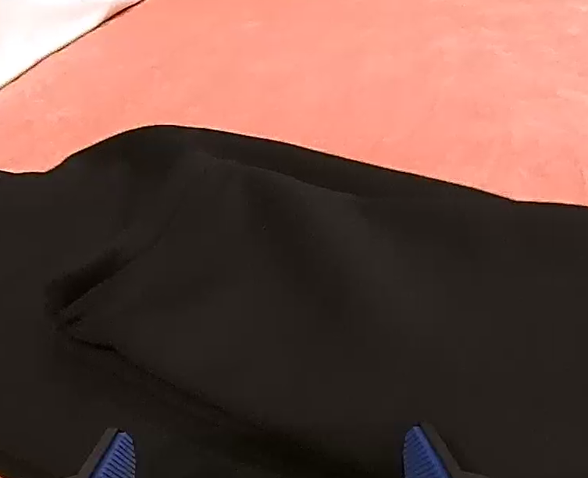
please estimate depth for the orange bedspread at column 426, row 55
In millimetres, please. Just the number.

466

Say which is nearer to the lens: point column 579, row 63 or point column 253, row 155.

point column 253, row 155

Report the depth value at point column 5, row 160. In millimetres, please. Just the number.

416

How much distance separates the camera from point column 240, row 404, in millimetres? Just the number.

157

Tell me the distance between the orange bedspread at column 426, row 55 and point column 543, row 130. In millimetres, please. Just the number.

186

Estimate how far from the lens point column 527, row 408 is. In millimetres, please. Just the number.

144

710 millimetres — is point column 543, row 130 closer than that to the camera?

Yep

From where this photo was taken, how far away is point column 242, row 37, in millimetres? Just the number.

595

